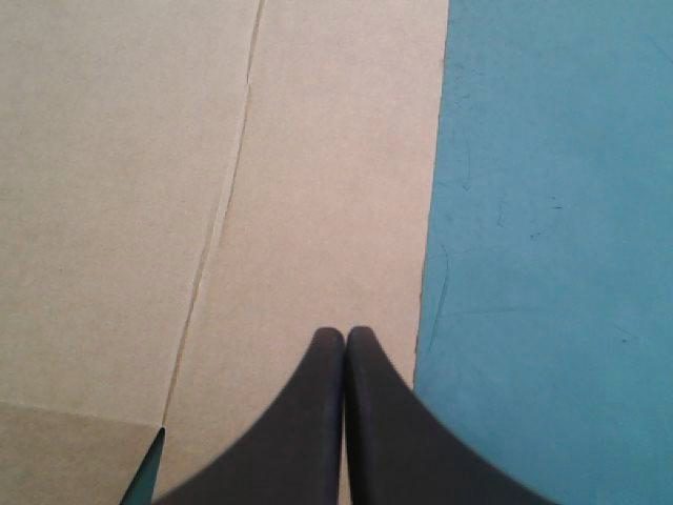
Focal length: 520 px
distance between point (59, 267) and point (349, 228) (centimetres): 13.5
distance point (54, 270) to point (273, 91) (centimetres): 13.6
distance camera to point (274, 204) (centimetres): 25.0
depth of point (88, 352) (centimetres): 22.5
point (54, 270) camera depth (centimetres): 24.1
point (349, 228) depth from viewpoint (centimetres): 24.5
point (273, 91) distance from lens (centimetres): 27.0
